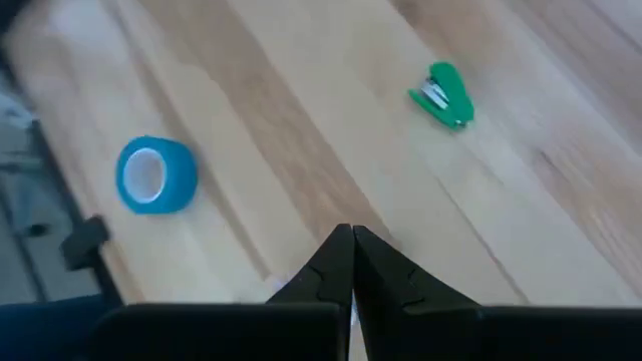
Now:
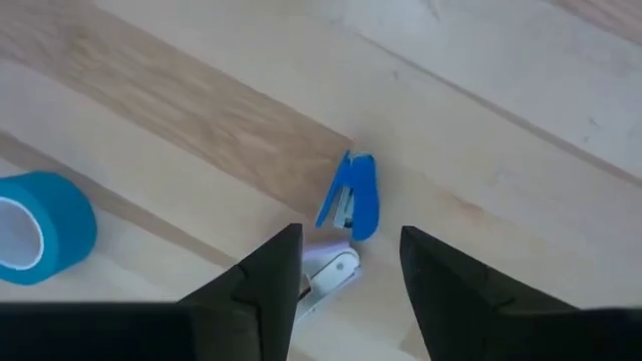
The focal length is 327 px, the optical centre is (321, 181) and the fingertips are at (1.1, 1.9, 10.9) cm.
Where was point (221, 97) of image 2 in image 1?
[320, 160]
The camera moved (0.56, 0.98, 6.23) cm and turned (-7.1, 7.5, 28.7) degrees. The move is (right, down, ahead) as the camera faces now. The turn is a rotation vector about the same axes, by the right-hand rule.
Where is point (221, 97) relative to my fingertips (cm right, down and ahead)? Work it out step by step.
Match in image 1: (320, 160)
Lens distortion: small
Corrected for the turn = (320, 160) rotated by (7.1, -7.5, -28.7) degrees = (258, 134)
Parallax in x = 258 − 221 = 37 px
Pixels from centre = 258 − 321 = -63 px
Depth = (focal length × move right − pixels from centre × move ahead) / parallax = (327 × 0.56 − (-63) × 6.23) / 37 = (183.12 − (-392.49)) / 37 = 575.61 / 37 = 15.6 cm
Right of the camera = (x − centre x) × depth / focal length = (221 − 321) × 15.6 / 327 = -4.8 cm
Down from the camera = (y − centre y) × depth / focal length = (97 − 181) × 15.6 / 327 = -4.0 cm
From the fingertips = (right, down, depth) − fingertips = (-4.8, -4.0, 15.6) − (1.1, 1.9, 10.9) = (-5.9, -5.9, 4.7) cm
Between the fingers? no
